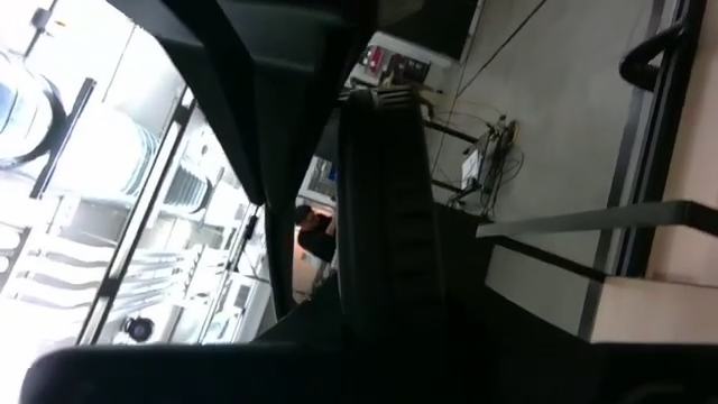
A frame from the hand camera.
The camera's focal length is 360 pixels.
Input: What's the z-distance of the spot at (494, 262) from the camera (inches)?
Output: 102
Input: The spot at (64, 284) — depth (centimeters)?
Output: 255
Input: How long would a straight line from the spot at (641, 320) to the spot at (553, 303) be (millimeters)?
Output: 1768
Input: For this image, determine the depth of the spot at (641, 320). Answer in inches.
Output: 12
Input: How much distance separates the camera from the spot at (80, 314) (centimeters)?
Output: 260
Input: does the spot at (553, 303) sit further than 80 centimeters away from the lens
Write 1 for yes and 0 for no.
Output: 1
